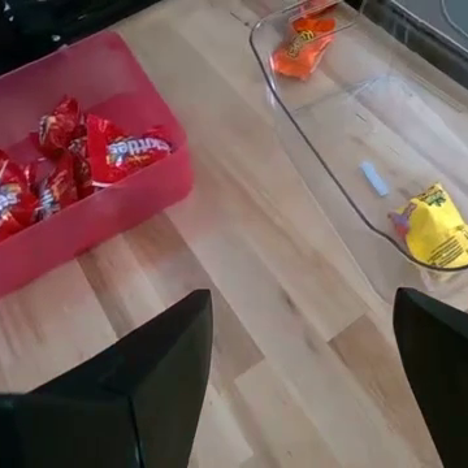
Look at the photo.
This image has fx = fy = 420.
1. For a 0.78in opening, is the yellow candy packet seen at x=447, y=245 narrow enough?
No
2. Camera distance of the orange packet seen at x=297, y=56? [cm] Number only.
44.8
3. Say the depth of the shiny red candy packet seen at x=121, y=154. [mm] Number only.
389
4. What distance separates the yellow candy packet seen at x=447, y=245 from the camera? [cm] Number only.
32.0
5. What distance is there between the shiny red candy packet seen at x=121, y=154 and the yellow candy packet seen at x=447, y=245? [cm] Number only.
29.3
